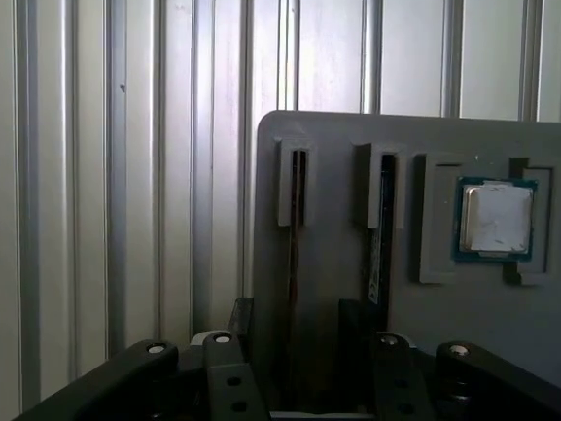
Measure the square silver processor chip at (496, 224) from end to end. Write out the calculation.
Actual size ≈ 3.1 cm
Edge pixels: (494, 253), (499, 182)
Size in pixels = sqrt((499 - 494)^2 + (253 - 182)^2) = 71 px
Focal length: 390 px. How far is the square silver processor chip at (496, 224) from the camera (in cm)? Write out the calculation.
Distance from the camera = focal length * actual size / size in pixels = 390 * 3.1 / 71 = 17.0 cm
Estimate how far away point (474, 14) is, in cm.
18.1
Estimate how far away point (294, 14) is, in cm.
17.8
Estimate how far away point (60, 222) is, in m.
0.177
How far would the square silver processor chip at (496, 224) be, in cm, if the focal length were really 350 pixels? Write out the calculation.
Distance from the camera = focal length * actual size / size in pixels = 350 * 3.1 / 71 = 15.3 cm
